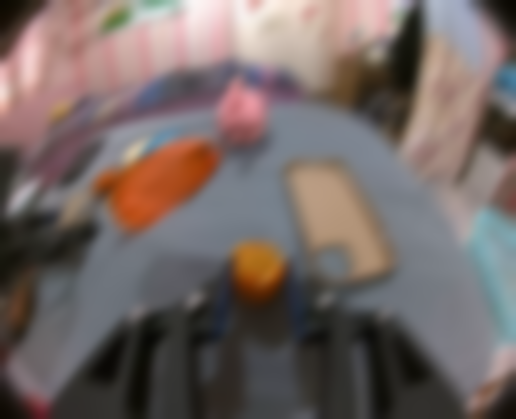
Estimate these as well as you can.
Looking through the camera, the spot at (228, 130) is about 25.5 centimetres away.
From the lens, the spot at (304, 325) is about 6.6 centimetres away.
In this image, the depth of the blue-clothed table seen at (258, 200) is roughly 19.5 centimetres.
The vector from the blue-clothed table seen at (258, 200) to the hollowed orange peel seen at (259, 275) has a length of 10.3 centimetres.
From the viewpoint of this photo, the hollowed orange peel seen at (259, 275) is 10.2 centimetres away.
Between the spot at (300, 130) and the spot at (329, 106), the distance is 240.9 centimetres.
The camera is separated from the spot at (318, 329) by 6.3 centimetres.
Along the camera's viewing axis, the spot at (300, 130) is 31.3 centimetres out.
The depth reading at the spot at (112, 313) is 11.0 centimetres.
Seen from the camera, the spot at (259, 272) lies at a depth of 10.4 centimetres.
